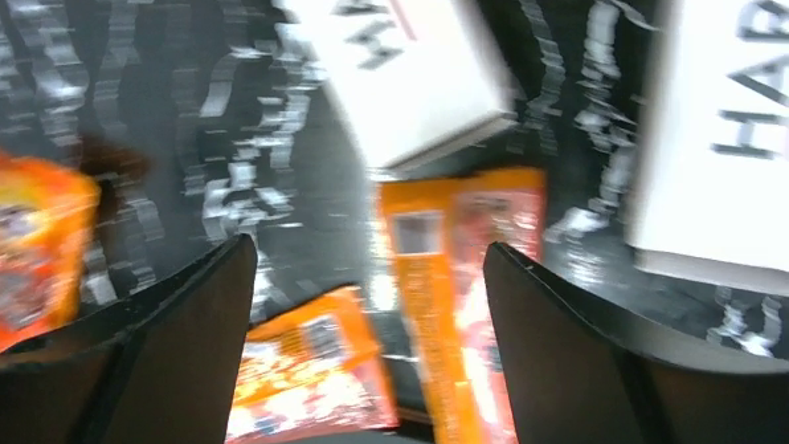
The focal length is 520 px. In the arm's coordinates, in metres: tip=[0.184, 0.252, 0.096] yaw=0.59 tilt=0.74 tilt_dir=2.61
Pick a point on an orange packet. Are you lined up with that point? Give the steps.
Orange packet: at (35, 219)
Spot straight below the gripper: (433, 199)
Error right in the picture ~ -0.214 m
Error up in the picture ~ -0.024 m
Picture right, in the arm's axes = (cos(yaw), sin(yaw)) = (cos(0.59), sin(0.59)) = (0.831, 0.556)
Picture up, in the arm's axes = (-sin(yaw), cos(yaw)) = (-0.556, 0.831)
Move = error right * picture right + error up * picture up = -0.214 * (0.831, 0.556) + (-0.024) * (-0.556, 0.831) = (-0.164, -0.139) m
Goal = tip + move = (0.184, 0.252) + (-0.164, -0.139) = (0.020, 0.113) m
Distance to move = sqrt((-0.164)**2 + (-0.139)**2) = 0.215 m
Lined up (within 0.02 m)? 0.215 >= 0.02, so no
